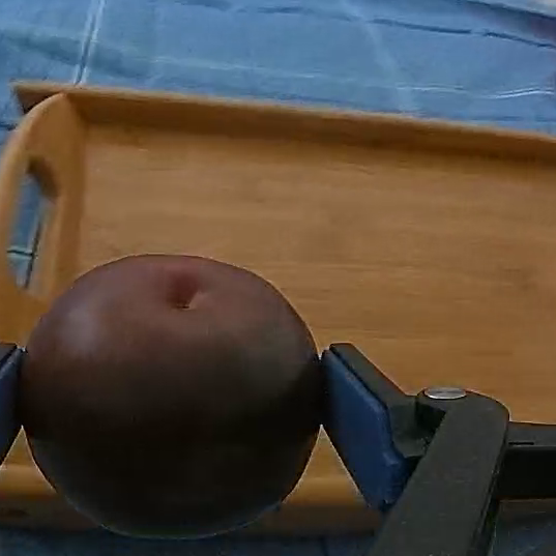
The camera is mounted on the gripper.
Which way must the dark brown fruit at pixel (172, 403) move to reach the wooden tray at pixel (477, 258), left or right?
Answer:
right
compared to the wooden tray at pixel (477, 258), is the dark brown fruit at pixel (172, 403) farther from or closer to the camera?
Answer:
closer
Is the dark brown fruit at pixel (172, 403) narrow enough for the robot's fingers, which open to 2 centimeters?
Answer:
no
